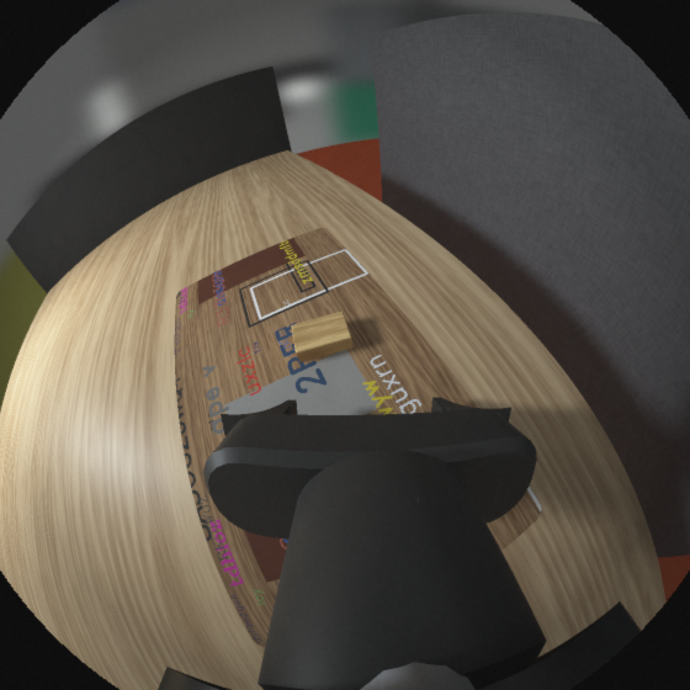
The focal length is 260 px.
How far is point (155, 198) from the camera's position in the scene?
0.561 meters

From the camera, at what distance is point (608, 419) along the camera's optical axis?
13.46 inches

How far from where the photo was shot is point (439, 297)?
209 mm

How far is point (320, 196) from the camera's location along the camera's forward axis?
0.358 metres

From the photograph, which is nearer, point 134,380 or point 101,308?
point 134,380

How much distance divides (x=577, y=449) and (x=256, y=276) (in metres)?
0.328

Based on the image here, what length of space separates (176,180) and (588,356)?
1.191 metres

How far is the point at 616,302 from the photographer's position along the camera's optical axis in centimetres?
27.5

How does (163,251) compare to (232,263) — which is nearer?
(232,263)

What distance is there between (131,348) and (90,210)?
74.9 centimetres

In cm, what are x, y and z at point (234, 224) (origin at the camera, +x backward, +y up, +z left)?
(-34.4, 18.7, 17.2)

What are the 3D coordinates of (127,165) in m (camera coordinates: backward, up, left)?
(-0.428, 0.535, 0.649)

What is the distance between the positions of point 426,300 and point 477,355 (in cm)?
6.5

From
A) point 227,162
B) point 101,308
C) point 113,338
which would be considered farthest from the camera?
point 227,162

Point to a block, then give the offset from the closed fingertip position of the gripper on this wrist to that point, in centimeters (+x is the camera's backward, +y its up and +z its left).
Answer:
[322, 336], offset (-3.6, 4.1, 2.8)

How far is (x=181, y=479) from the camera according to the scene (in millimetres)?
142

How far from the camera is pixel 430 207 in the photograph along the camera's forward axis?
2.316 ft

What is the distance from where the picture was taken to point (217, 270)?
275 mm
